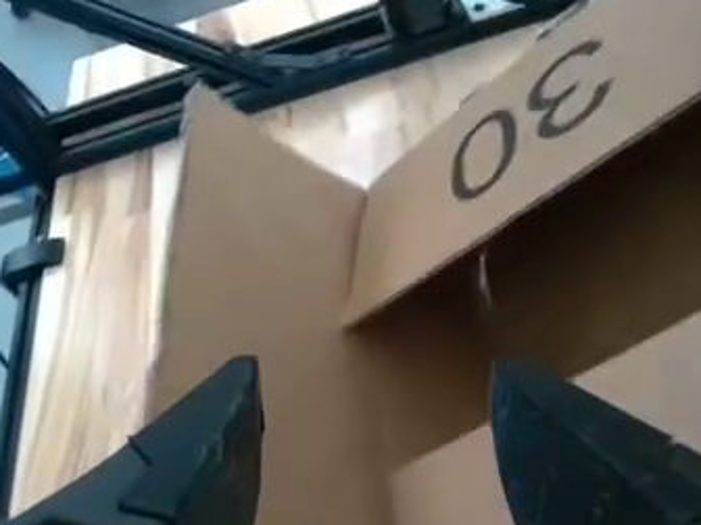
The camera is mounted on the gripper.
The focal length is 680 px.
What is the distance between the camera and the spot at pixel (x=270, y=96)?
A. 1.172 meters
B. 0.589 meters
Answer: B.
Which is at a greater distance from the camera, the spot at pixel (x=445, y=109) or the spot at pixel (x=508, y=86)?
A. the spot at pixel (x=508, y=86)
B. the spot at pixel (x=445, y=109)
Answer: B.
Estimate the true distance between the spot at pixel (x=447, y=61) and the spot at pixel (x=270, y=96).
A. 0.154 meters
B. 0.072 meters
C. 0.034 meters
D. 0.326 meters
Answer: A.
